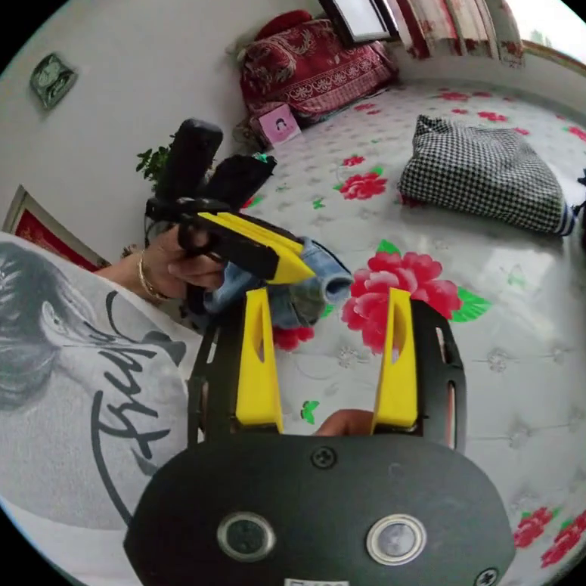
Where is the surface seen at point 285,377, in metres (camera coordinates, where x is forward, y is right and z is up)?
(0.368, -0.015, -0.153)

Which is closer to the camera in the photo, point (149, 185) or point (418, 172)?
point (418, 172)

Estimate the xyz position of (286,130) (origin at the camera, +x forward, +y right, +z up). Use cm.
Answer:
(109.4, -6.2, 99.9)

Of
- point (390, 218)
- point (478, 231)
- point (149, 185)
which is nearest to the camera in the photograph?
point (478, 231)

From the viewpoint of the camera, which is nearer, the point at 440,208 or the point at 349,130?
the point at 440,208

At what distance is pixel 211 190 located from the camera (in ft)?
2.862

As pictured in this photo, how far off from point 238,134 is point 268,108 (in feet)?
1.212

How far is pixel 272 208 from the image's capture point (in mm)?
718

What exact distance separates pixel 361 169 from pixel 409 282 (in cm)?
46.6

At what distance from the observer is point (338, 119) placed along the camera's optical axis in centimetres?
104.1

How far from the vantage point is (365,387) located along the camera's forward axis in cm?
29.4

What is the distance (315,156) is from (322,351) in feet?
2.762

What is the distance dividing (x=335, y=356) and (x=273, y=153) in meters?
1.223

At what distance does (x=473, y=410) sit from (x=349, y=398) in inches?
7.37

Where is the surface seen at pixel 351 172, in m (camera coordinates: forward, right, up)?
(0.621, 0.186, 0.398)

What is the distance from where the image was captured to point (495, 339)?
0.735ft

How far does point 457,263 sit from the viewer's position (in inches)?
12.39

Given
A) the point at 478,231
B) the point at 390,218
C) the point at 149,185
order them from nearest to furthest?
1. the point at 478,231
2. the point at 390,218
3. the point at 149,185

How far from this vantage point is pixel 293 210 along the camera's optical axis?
25.46 inches

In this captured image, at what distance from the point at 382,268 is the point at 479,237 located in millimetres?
216

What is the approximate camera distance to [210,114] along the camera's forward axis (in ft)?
3.865

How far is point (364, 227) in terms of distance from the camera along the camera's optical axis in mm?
467

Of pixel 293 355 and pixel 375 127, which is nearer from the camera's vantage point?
pixel 293 355
